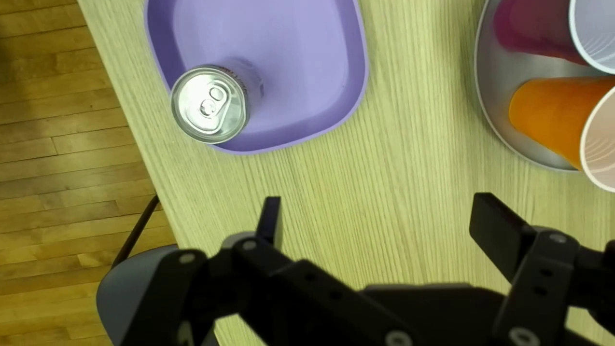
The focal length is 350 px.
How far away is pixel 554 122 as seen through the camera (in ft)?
0.95

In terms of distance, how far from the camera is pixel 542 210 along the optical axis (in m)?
0.40

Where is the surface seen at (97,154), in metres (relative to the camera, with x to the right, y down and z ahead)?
(-0.684, -0.061, 1.159)

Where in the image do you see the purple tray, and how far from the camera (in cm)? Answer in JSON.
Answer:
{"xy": [268, 33], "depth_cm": 33.7}

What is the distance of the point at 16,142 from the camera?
1.14 meters

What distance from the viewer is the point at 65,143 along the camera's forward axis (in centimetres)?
114.3

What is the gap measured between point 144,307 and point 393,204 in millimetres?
337

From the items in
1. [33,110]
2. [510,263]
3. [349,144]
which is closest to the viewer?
[510,263]

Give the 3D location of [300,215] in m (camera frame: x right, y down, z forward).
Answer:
(-0.008, 0.048, 0.399)

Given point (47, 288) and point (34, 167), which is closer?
point (34, 167)

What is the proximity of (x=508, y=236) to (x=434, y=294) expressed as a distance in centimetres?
5.5

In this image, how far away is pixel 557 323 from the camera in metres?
0.07

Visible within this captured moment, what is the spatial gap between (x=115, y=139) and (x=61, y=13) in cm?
38.1

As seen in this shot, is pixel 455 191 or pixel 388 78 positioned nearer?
pixel 388 78

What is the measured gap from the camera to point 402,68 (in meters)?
0.35

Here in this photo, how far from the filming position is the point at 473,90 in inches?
14.13

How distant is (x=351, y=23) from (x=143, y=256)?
2.219 ft

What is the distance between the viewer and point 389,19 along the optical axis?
336 millimetres
